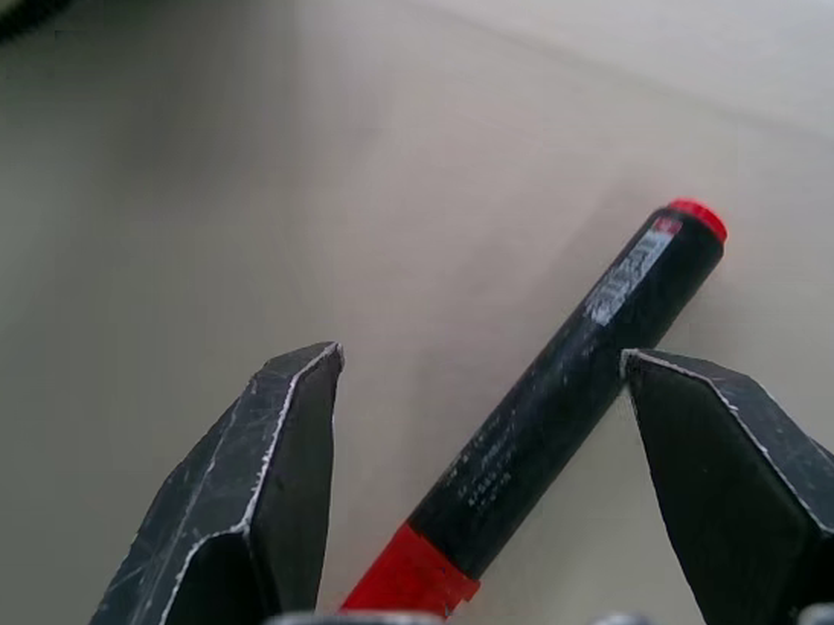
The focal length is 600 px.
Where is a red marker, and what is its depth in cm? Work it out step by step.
Pixel: (552, 406)
Endpoints: (400, 609), (704, 208)
Apparent span = sqrt((704 - 400)**2 + (609 - 208)**2) = 503 px
True span ~ 10.3 cm
Depth = focal length * true span / apparent span = 600 * 10.3 / 503 = 12.3 cm
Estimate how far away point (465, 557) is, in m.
0.112
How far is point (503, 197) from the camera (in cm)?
14.9
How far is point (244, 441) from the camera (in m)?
0.067
